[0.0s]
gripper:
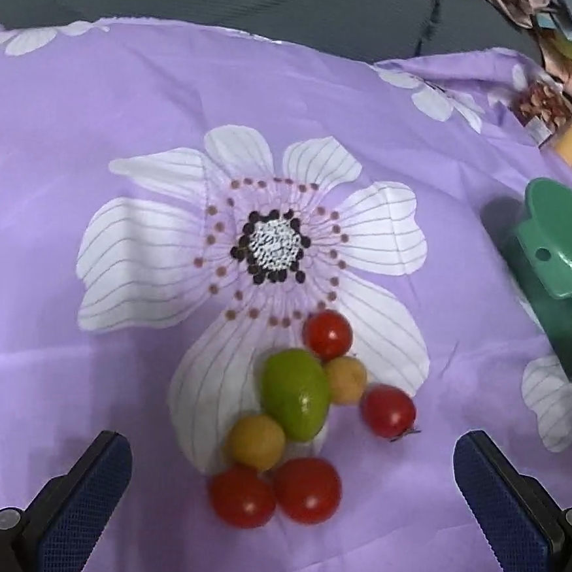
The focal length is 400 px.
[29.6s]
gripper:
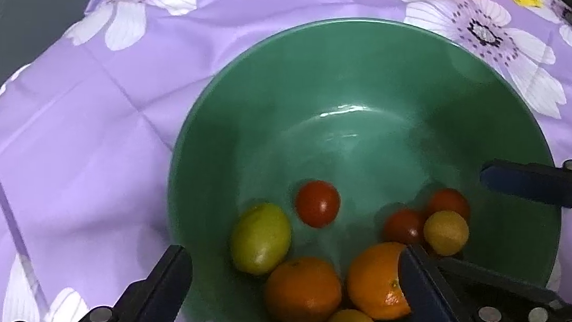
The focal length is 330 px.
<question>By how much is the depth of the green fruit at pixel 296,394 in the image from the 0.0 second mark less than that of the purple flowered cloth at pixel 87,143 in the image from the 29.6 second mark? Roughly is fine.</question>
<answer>54 mm</answer>
